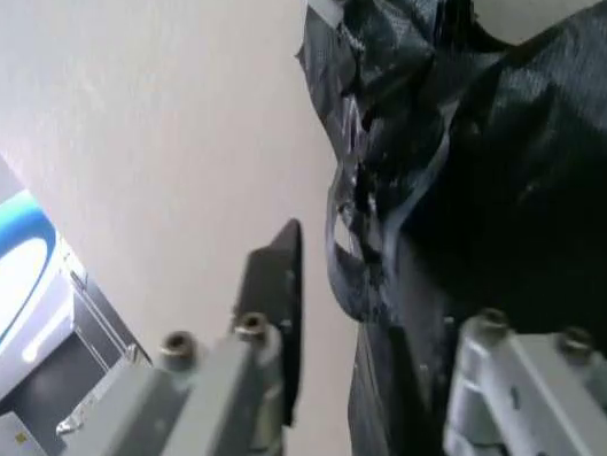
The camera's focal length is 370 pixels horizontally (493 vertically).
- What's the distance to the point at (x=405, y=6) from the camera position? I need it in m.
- ~0.125 m
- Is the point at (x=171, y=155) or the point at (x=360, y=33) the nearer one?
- the point at (x=360, y=33)
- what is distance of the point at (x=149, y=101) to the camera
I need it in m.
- ~0.337 m
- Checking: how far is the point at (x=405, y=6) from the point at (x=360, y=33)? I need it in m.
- ~0.017 m
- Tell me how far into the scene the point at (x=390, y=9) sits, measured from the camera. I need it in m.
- ~0.123 m
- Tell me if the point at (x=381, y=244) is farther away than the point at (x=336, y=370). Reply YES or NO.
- NO
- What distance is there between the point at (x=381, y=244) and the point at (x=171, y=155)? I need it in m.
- ~0.276 m
